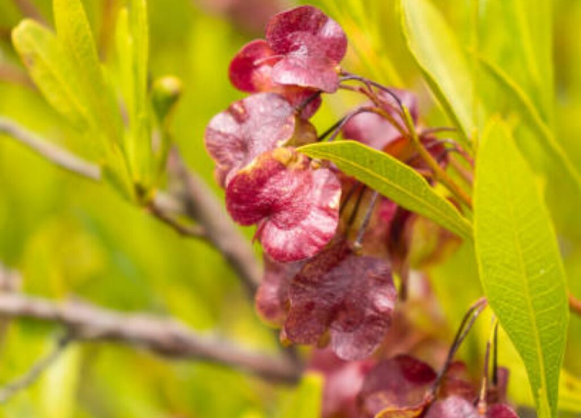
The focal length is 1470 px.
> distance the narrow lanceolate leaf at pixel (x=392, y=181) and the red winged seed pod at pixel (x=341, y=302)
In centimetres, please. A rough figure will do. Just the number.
2
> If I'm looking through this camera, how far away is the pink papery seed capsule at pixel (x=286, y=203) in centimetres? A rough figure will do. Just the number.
21
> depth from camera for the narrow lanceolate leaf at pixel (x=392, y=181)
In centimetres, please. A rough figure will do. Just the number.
21
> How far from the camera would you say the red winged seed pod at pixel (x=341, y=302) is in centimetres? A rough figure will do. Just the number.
22
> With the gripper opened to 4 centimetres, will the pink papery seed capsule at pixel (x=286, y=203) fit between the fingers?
Yes
